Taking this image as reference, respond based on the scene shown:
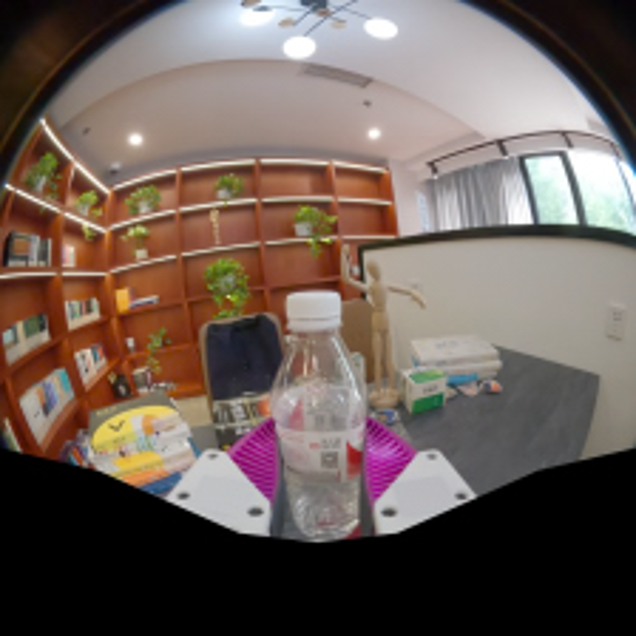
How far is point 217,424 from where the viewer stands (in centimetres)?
42.2

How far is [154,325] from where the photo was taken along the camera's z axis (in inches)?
82.73

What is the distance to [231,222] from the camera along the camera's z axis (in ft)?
7.30

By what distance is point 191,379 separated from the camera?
225.4cm

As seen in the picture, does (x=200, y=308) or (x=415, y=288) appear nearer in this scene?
(x=415, y=288)

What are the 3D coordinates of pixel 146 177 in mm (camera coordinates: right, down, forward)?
(-1657, -1339, 1627)

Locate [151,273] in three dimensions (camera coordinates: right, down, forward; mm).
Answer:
(-1648, -426, 2015)

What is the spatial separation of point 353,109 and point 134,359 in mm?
3179

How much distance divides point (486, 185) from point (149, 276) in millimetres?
3691

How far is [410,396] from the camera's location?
1.557 ft

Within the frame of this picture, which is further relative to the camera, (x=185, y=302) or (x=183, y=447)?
(x=185, y=302)

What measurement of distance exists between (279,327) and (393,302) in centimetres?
63.5

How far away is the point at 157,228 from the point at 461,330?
2.59m

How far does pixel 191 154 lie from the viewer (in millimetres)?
1773

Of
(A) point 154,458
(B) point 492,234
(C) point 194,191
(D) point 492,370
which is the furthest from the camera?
(C) point 194,191

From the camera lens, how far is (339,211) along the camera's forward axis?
8.590 ft

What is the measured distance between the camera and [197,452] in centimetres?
34.2

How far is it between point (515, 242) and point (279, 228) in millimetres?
2201

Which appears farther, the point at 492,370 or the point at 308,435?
the point at 492,370

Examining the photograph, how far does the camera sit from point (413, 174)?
8.874 ft

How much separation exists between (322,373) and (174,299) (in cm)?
248.2

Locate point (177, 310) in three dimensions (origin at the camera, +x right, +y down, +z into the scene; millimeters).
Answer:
(-1400, -62, 2174)

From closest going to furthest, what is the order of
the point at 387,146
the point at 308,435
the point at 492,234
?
1. the point at 308,435
2. the point at 492,234
3. the point at 387,146
